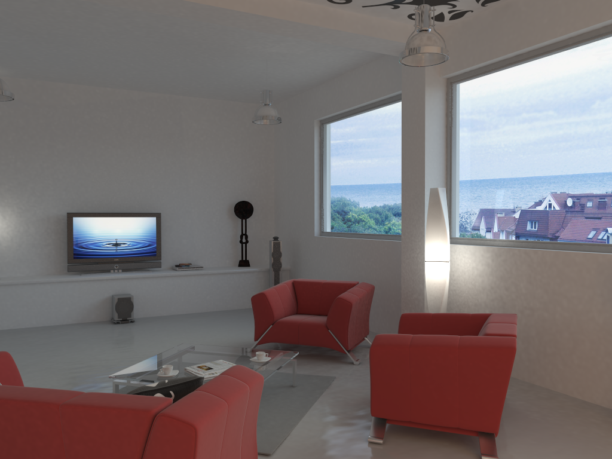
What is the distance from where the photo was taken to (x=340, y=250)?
7583 millimetres

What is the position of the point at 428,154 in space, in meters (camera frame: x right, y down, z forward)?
(1.31, -0.80, 5.69)

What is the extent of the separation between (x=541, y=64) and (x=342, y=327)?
3.09 m

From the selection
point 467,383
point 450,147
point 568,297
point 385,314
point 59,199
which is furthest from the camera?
point 59,199

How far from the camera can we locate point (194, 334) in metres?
6.73

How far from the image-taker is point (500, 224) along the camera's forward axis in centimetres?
519

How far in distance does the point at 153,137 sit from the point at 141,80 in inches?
41.5

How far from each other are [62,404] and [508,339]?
8.29 ft

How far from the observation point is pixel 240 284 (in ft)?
28.4

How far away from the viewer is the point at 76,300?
24.6ft

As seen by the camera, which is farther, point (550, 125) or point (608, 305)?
point (550, 125)

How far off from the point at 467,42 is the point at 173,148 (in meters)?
5.08

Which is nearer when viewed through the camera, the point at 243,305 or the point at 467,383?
the point at 467,383

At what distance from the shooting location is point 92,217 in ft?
25.9

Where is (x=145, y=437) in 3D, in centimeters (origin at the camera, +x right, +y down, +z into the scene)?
(-63, 82, 209)

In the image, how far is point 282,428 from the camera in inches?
146

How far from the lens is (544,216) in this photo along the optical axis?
4750 mm

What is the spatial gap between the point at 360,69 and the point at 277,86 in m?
1.57

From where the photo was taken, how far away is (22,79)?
765 centimetres

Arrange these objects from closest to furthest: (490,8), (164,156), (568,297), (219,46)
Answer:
(568,297)
(490,8)
(219,46)
(164,156)

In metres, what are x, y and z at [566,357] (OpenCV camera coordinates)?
(2.18, 1.07, 4.43)

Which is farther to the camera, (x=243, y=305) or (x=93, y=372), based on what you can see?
(x=243, y=305)

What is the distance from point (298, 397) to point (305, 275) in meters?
4.24
